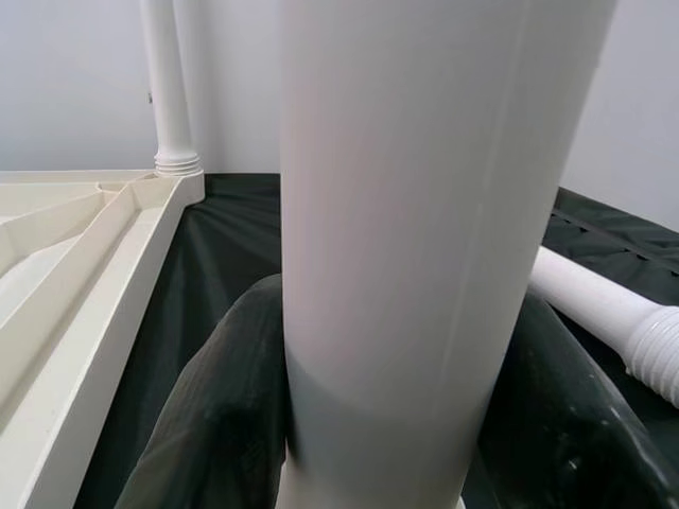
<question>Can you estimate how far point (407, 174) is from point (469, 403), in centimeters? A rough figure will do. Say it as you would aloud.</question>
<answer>Three centimetres.</answer>
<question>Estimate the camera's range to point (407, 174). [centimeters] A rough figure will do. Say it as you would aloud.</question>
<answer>Five centimetres.</answer>
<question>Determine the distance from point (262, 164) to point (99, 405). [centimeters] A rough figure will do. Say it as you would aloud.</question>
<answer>Forty-four centimetres.</answer>
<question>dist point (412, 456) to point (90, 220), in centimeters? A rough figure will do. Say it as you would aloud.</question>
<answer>Forty-seven centimetres.</answer>
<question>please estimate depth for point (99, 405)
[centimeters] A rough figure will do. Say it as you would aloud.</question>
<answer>Twenty centimetres.</answer>
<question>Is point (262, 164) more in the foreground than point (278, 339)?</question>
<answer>No.</answer>
